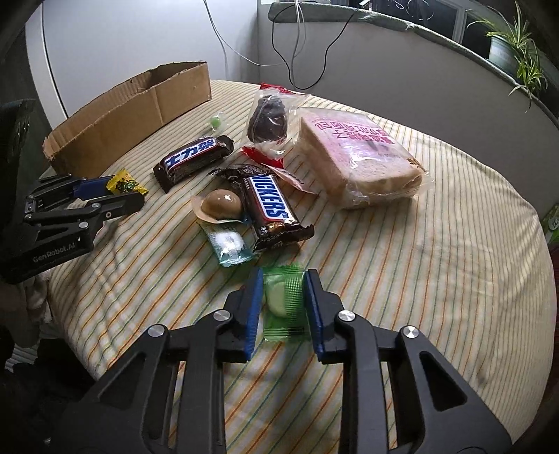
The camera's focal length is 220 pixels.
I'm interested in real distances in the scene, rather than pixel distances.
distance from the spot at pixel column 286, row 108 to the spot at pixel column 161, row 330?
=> roughly 18.1cm
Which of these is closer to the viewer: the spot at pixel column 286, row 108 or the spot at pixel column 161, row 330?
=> The spot at pixel column 161, row 330 is closer.
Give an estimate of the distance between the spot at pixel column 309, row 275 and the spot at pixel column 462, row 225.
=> That's roughly 16.3cm.
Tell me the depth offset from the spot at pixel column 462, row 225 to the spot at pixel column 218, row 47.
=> 29.2cm more distance.
